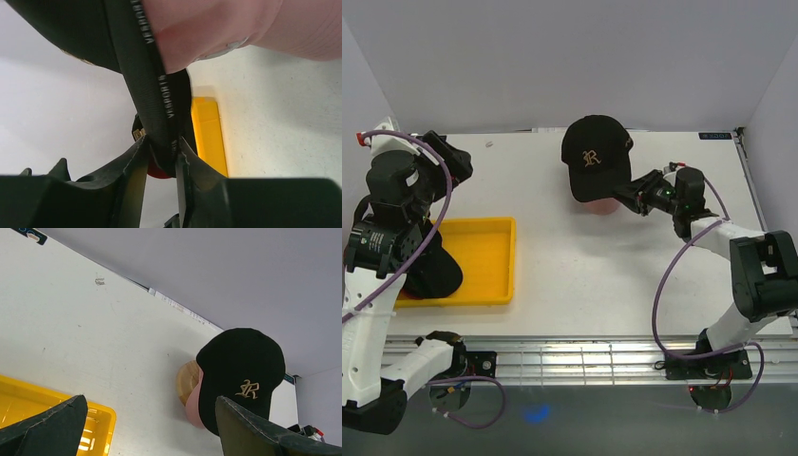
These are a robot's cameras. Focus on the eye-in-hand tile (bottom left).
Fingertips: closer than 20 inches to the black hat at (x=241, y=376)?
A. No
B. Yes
B
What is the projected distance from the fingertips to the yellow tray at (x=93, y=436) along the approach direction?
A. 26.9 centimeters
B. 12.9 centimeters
B
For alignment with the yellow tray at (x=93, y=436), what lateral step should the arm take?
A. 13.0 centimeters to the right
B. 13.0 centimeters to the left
B
